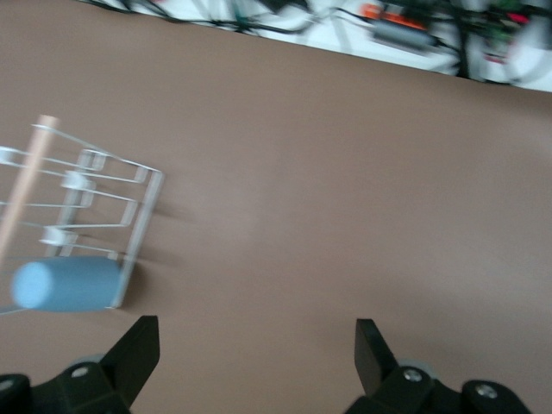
Operator: Please determine whether the light-blue cup located at <65, 285> is closer to the camera than the point at <269, 21>.
Robot: yes
Operator: I'd like the distance from the camera to the point at <229, 184>.
Robot: 52.4cm
Operator: The point at <361, 254> or the point at <140, 323>: which one is nearer the camera?
Robot: the point at <140, 323>
Operator: For this image, is the point at <354, 141> less than 30cm away from the camera?
Robot: no
